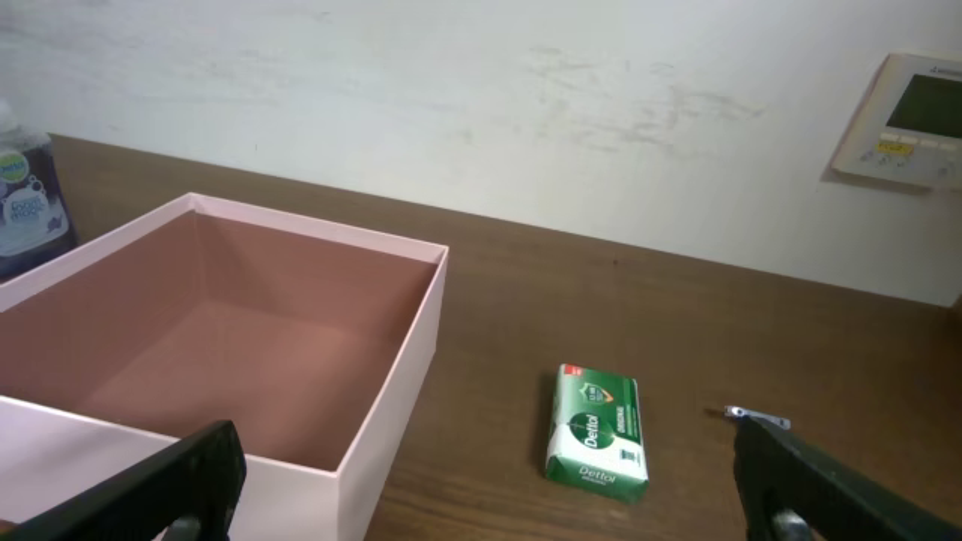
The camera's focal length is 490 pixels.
Is the width of the green packet above 3.4 inches?

No

